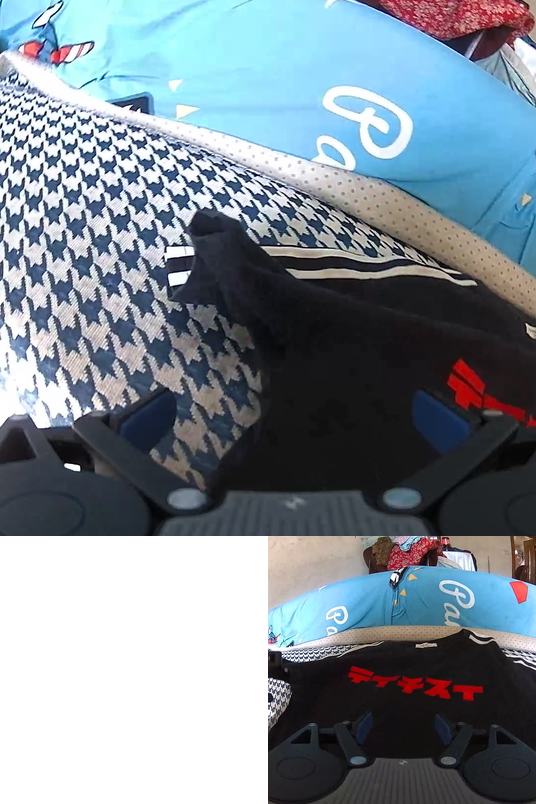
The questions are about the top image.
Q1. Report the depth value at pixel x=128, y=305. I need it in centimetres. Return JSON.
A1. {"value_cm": 20.5}

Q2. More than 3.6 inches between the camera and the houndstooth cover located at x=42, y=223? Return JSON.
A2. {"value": true}

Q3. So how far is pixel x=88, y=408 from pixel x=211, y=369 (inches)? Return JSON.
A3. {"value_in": 2.8}

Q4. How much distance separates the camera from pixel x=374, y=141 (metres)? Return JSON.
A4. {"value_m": 0.294}

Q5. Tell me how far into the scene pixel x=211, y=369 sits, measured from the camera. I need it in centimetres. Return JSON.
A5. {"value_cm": 19.6}

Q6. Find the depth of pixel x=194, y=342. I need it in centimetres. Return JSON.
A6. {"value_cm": 20.3}

